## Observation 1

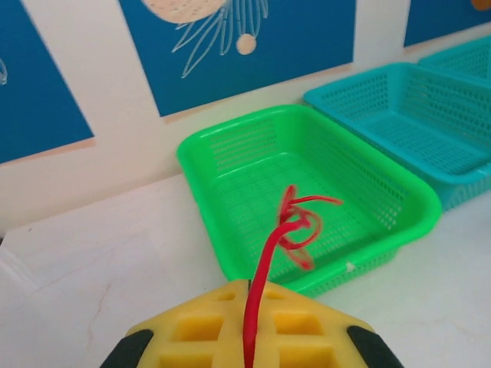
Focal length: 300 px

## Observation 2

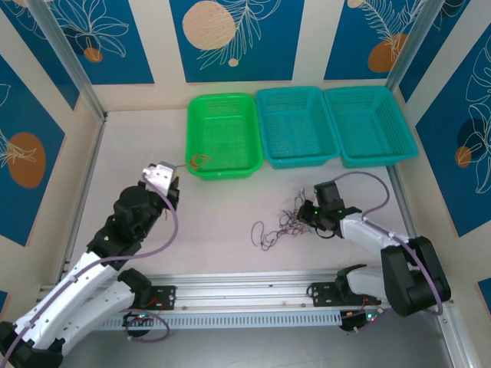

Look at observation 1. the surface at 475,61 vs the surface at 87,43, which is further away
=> It's the surface at 475,61.
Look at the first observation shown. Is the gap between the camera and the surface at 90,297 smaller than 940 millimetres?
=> yes
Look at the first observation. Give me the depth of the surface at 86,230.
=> The surface at 86,230 sits about 542 millimetres away.
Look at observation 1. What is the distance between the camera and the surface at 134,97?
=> I'd say 533 millimetres.
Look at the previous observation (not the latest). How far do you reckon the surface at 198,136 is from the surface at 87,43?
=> About 226 millimetres.
